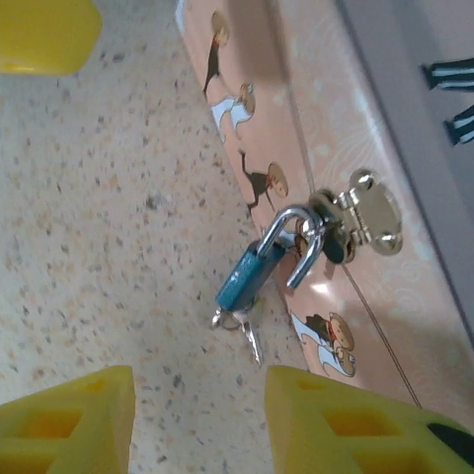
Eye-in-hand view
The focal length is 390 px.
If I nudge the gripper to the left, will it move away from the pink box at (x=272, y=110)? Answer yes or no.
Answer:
yes
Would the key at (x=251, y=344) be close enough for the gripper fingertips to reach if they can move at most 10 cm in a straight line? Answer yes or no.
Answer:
yes
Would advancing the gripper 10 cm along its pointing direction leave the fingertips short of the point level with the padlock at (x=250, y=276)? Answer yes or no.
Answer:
no
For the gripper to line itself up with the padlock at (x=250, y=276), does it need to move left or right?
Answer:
right
